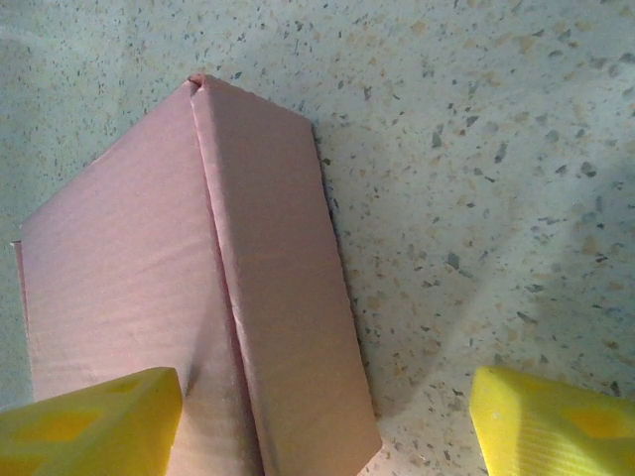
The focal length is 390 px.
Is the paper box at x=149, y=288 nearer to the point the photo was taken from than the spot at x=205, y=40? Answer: Yes.
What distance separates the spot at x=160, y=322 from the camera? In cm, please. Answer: About 10.1 cm.
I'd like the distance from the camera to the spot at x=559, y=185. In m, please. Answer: About 0.084 m.
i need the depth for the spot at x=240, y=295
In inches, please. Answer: About 3.3 in.
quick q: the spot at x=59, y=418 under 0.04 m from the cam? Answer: No.
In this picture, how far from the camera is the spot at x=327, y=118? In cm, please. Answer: About 12.0 cm.
